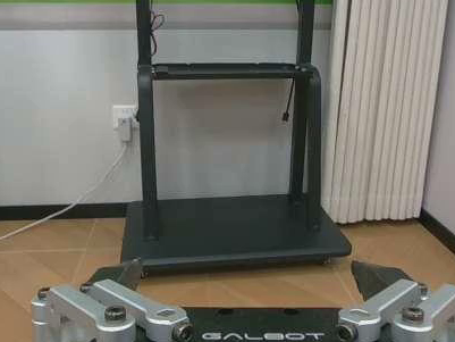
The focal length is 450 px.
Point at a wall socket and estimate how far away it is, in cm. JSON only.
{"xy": [121, 111], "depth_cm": 157.2}
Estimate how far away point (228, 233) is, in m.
1.424
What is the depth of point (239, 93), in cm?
160.0
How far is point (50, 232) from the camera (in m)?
1.593
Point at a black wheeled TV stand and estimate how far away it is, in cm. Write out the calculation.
Pixel: (285, 228)
Endpoints: (137, 82), (320, 82)
Size in pixels = 320 - 137 = 183 px
Actual size ≈ 55.3 cm
Depth = focal length * actual size / size in pixels = 450 * 55.3 / 183 = 136.0 cm
